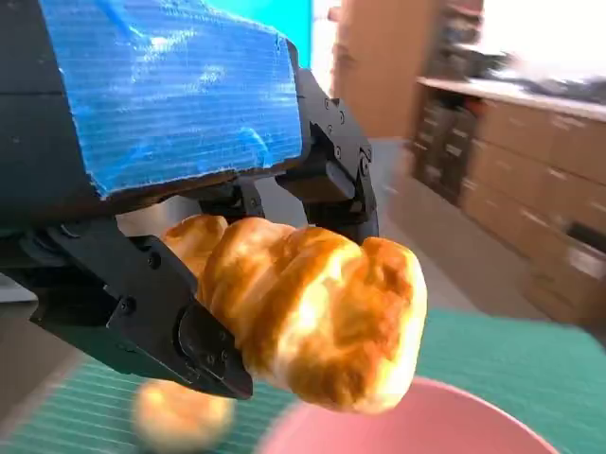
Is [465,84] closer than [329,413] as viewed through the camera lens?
No

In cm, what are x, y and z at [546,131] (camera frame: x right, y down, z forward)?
(128.6, -51.2, 193.0)

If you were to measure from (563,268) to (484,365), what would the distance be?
155.8 cm

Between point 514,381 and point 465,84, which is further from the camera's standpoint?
point 465,84

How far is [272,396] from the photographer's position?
356 millimetres

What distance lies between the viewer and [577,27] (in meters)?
2.095

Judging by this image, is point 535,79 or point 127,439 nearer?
point 127,439

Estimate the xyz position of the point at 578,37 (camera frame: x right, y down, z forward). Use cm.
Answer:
(156.7, -109.1, 208.9)

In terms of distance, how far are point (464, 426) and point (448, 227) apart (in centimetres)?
233.8

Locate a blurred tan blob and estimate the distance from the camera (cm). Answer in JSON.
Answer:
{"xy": [181, 416], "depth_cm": 29.1}

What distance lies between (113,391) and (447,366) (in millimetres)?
345

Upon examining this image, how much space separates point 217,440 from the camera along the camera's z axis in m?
0.308

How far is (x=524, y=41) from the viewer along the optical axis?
8.122 ft

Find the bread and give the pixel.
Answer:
(312, 317)

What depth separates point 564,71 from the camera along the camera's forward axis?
7.116 feet

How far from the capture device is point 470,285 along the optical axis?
71.44 inches

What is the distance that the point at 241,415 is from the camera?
0.335 meters

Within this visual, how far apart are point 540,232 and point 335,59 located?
2.556m

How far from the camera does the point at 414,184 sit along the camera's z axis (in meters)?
3.233
